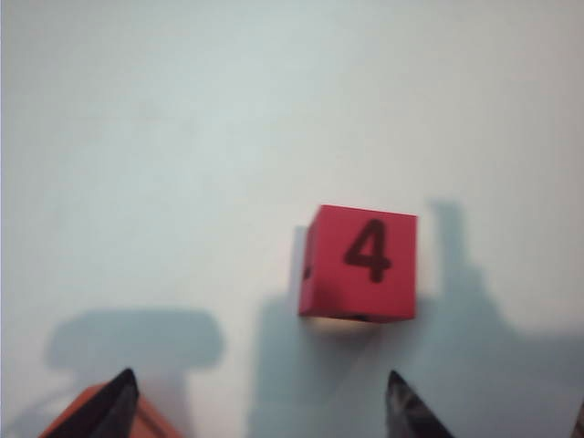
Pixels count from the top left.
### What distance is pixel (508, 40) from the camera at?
31.1 cm

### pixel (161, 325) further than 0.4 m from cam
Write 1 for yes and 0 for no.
0

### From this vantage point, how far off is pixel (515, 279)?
25.4 cm

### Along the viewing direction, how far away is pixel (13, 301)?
22.1 cm

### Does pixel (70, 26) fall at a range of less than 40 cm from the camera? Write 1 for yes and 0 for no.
1

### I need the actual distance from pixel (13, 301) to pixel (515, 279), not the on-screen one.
28.6 cm

